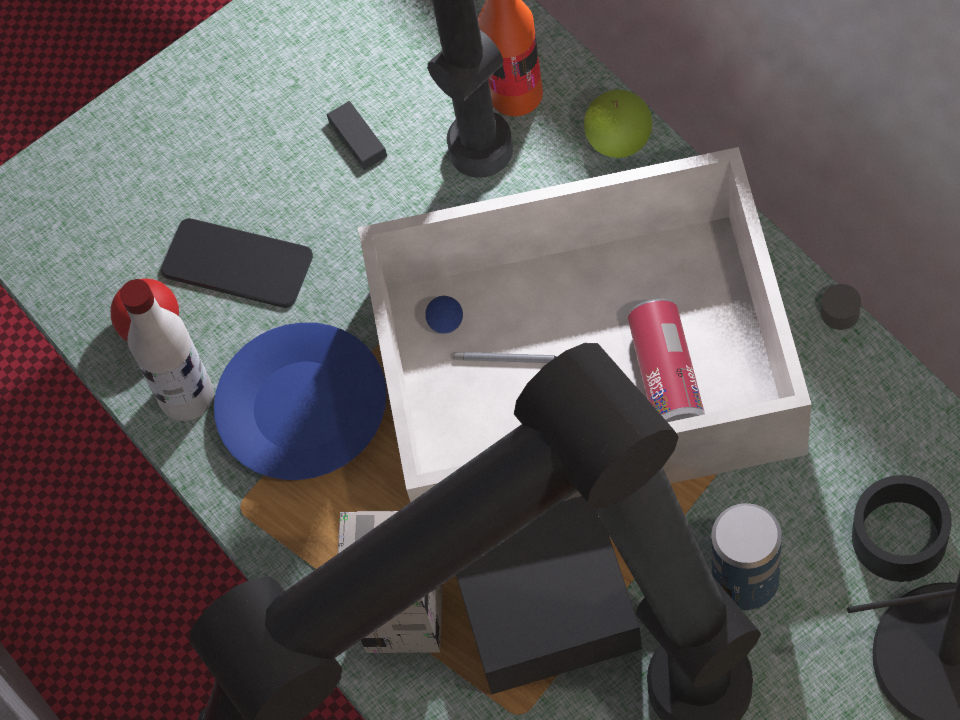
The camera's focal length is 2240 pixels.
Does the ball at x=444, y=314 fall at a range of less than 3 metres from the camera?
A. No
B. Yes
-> B. Yes
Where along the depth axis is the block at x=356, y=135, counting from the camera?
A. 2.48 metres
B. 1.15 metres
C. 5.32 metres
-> A. 2.48 metres
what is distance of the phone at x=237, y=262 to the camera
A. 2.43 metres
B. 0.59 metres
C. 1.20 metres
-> A. 2.43 metres
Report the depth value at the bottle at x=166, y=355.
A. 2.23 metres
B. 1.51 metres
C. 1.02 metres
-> A. 2.23 metres
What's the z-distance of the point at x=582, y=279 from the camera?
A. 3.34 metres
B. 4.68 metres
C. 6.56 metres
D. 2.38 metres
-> D. 2.38 metres
